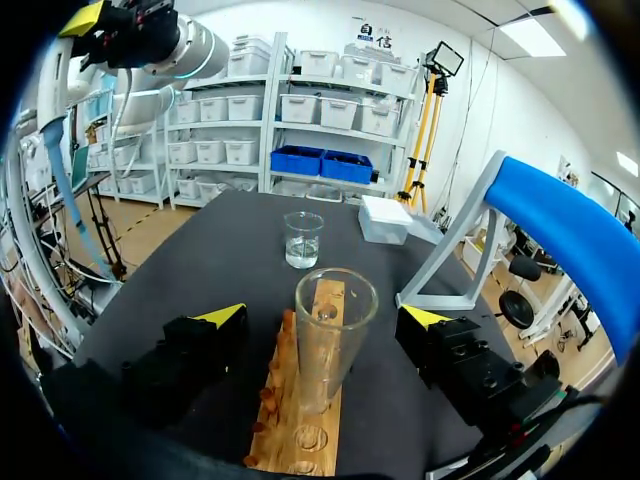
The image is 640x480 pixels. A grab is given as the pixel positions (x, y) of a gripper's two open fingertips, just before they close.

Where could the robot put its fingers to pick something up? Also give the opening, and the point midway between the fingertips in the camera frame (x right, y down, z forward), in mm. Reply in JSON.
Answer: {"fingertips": [[277, 233], [327, 237]], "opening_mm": 86, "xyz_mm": [-38, 3, 361]}

